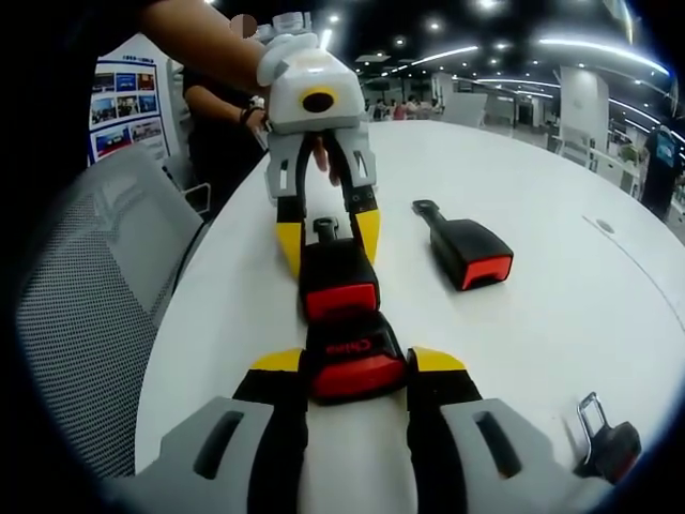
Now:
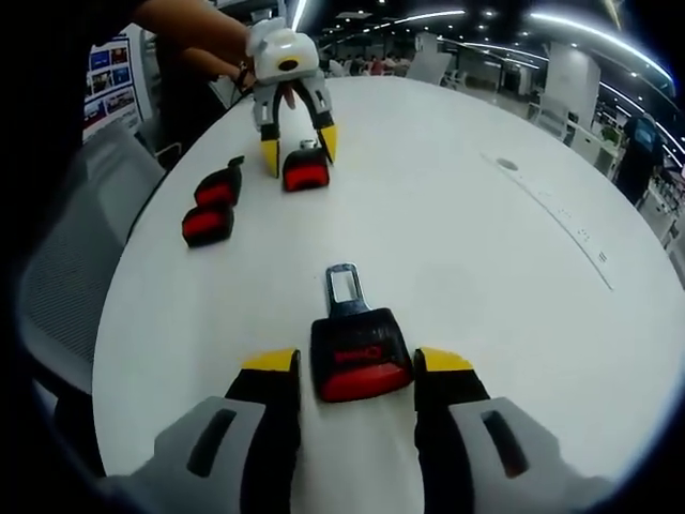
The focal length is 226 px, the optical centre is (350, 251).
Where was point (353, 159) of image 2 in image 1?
hidden
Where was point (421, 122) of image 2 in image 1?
[514, 181]
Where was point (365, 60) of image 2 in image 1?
[386, 105]
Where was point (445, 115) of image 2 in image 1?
[522, 169]
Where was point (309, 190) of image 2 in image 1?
[481, 288]
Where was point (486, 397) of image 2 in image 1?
on the gripper
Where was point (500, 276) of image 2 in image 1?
out of view
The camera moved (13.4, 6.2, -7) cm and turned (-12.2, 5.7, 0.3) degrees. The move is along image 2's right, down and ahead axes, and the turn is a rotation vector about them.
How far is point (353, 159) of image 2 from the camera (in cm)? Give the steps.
Same point in image 1: hidden, so can't triangulate
Depth by eye ≈ 28.7 cm
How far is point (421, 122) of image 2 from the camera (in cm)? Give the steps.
Same point in image 1: (514, 181)
Lens distortion: too large to triangulate
Depth by eye ≈ 40.3 cm
